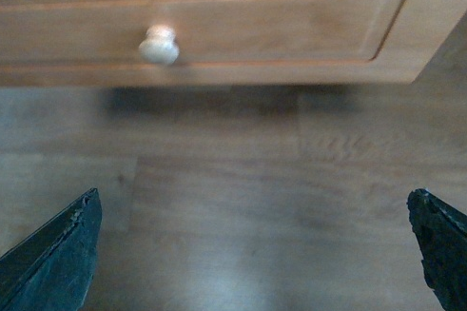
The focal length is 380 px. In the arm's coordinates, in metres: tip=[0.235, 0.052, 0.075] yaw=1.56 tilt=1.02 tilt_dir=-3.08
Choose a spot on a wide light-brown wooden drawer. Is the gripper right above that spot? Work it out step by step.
Wide light-brown wooden drawer: at (274, 23)
Where the gripper would land: (262, 290)
Error right in the image ≈ 0.017 m
Error up in the image ≈ 0.132 m
Image right, in the arm's axes = (cos(yaw), sin(yaw)) = (cos(1.56), sin(1.56)) = (0.011, 1.000)
Image up, in the arm's axes = (-sin(yaw), cos(yaw)) = (-1.000, 0.011)
Move = error right × image right + error up × image up = 0.017 × (0.011, 1.000) + 0.132 × (-1.000, 0.011) = (-0.132, 0.018) m
Target = tip + move = (0.235, 0.052) + (-0.132, 0.018) = (0.103, 0.070) m
Length of the move = √((-0.132)² + 0.018²) = 0.133 m
Lined up (within 0.02 m)? 0.133 ≥ 0.02, so no
